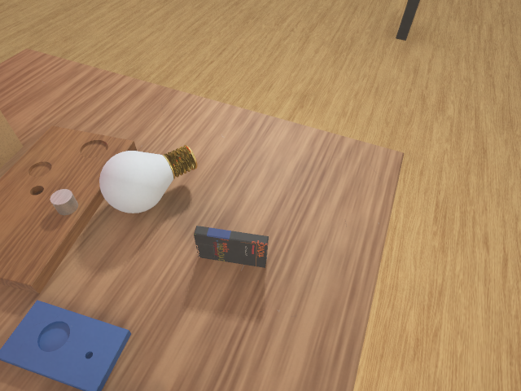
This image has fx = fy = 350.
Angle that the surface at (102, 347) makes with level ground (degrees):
0
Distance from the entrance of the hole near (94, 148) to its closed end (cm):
0.3
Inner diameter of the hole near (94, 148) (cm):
2.8
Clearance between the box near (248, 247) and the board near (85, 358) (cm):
7.7
